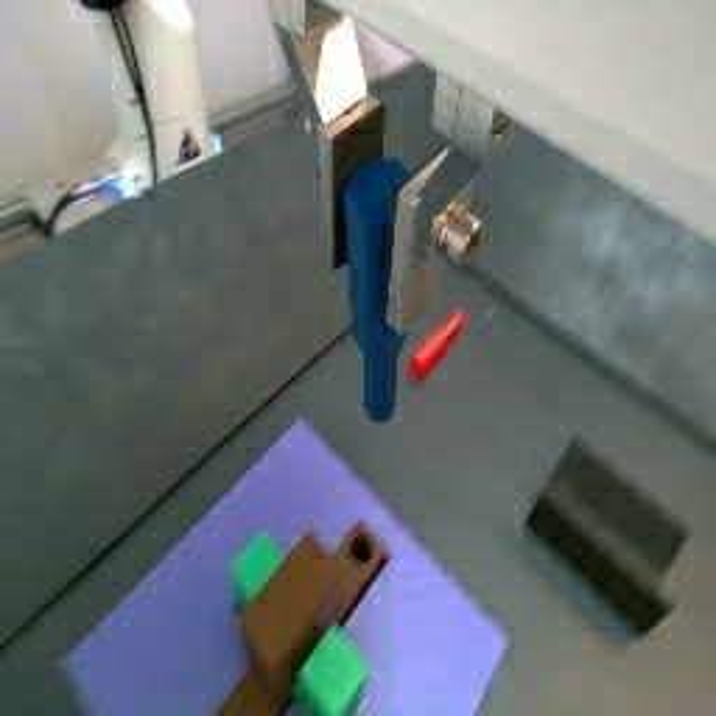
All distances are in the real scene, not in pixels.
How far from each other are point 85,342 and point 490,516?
0.410m

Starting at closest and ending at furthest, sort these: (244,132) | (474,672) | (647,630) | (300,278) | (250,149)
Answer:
1. (474,672)
2. (647,630)
3. (250,149)
4. (300,278)
5. (244,132)

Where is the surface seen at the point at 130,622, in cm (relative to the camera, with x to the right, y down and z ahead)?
(-16.2, 14.5, 32.0)

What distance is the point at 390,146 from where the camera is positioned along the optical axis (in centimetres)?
62.4

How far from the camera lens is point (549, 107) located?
66mm

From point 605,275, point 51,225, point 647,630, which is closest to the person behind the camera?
point 647,630

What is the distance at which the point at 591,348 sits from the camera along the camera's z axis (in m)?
0.577

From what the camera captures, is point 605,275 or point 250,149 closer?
point 250,149

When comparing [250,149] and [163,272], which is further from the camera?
[250,149]

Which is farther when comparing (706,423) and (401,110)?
(401,110)

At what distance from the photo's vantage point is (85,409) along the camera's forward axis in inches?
15.40

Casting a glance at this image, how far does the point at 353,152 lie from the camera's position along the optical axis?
5.20 inches

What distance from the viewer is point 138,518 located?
0.414m

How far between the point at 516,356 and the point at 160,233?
44.0 cm

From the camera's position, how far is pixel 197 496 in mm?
437

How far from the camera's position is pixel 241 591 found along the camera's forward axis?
0.293m

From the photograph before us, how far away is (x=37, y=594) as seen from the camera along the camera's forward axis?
1.199 ft

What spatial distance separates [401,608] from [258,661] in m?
0.122

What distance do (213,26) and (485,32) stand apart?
99.2 centimetres

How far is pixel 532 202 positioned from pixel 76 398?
59.3cm

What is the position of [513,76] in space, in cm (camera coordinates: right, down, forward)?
(2.6, -3.4, 6.9)

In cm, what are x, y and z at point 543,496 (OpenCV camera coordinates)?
(18.4, 9.6, 41.2)

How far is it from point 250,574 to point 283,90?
925 mm
